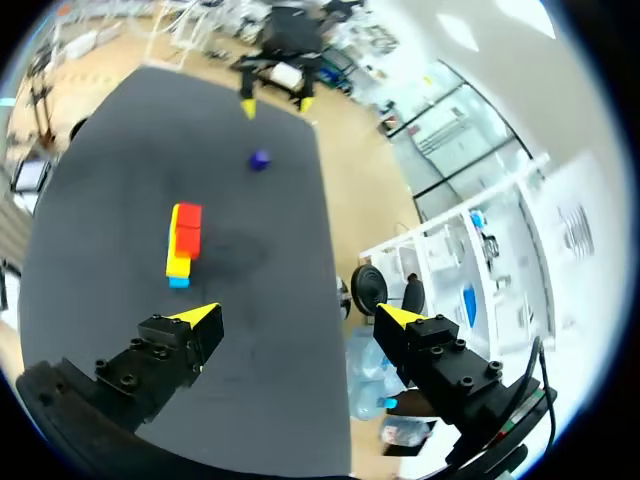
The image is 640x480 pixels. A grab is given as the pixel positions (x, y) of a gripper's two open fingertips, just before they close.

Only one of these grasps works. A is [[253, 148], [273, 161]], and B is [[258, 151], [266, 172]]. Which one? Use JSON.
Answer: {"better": "B", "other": "misses"}

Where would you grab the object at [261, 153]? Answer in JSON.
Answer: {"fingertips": [[248, 155], [268, 168]]}

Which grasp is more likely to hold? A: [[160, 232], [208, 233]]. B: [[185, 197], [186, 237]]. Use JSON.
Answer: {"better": "A", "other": "finger_hits_object"}

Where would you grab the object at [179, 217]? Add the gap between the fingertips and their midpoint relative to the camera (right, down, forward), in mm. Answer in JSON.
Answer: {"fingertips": [[164, 236], [204, 241]], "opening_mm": 57, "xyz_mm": [-156, 9, 242]}

